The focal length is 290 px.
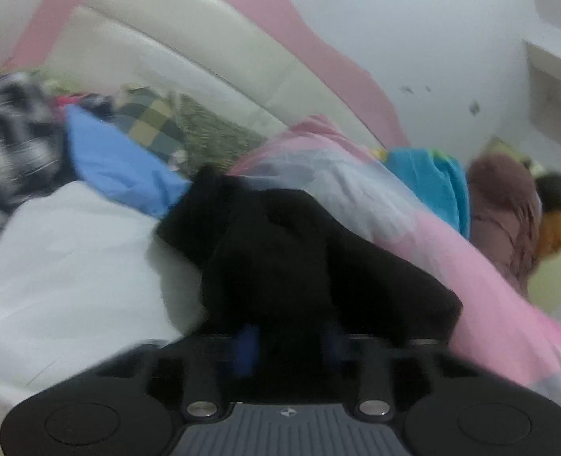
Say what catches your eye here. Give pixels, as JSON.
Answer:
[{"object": "black garment", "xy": [291, 258]}]

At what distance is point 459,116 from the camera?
1.369 metres

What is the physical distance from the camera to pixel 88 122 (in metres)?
0.205

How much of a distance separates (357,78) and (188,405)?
109.6 cm

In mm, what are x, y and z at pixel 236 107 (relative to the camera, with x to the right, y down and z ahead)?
(-125, -340, 781)

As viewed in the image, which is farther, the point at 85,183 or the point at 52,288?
the point at 85,183

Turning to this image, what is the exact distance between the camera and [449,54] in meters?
1.088

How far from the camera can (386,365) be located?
0.074 metres

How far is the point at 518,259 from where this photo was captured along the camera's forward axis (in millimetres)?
498

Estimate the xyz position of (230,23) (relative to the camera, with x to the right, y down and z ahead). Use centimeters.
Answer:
(-13.7, -55.2, 64.6)

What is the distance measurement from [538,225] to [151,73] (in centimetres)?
100.9

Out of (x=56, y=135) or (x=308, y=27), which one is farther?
(x=308, y=27)

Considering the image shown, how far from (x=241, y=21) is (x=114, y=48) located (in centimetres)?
33.8

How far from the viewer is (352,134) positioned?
1.020 meters

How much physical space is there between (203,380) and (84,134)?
0.224 m

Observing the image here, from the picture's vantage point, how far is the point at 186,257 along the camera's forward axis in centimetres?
15.7

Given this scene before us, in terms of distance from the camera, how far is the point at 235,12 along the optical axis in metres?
0.635
